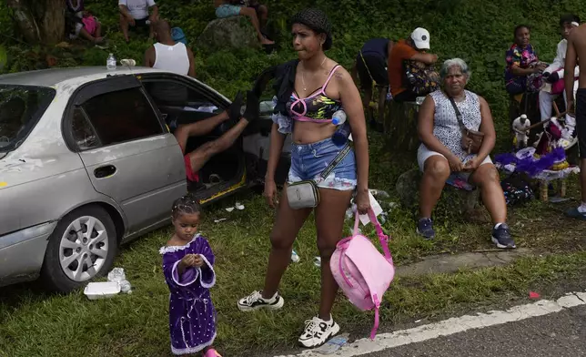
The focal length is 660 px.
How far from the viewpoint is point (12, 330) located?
3.94 m

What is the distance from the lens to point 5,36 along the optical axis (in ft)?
34.8

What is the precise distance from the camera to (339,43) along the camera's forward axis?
11.4 metres

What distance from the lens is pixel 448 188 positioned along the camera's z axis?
565 cm

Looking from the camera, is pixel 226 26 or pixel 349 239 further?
pixel 226 26

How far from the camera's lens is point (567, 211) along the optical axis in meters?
5.73

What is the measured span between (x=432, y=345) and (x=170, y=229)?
2681 millimetres

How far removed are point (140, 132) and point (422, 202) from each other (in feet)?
7.66

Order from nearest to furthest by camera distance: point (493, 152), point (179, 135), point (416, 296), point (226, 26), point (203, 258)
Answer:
1. point (203, 258)
2. point (416, 296)
3. point (179, 135)
4. point (493, 152)
5. point (226, 26)

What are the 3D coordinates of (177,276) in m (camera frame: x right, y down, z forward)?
(-0.56, 0.48, 3.23)

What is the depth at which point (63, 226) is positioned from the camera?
4281 millimetres

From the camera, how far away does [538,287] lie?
4309mm

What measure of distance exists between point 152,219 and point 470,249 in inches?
97.6

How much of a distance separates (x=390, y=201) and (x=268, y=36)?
6572 mm

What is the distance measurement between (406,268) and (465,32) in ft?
26.3

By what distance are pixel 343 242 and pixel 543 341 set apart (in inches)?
49.9

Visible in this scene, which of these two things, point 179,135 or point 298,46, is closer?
point 298,46

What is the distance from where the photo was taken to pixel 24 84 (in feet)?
15.7

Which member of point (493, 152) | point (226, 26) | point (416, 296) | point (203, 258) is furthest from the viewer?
point (226, 26)

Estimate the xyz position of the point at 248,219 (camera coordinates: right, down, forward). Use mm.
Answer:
(-386, 362, 5746)

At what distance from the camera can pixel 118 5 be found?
12.1 meters

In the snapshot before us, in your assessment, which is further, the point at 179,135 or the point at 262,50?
the point at 262,50

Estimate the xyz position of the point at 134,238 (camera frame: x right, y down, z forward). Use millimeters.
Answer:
(-1217, 457, 5039)
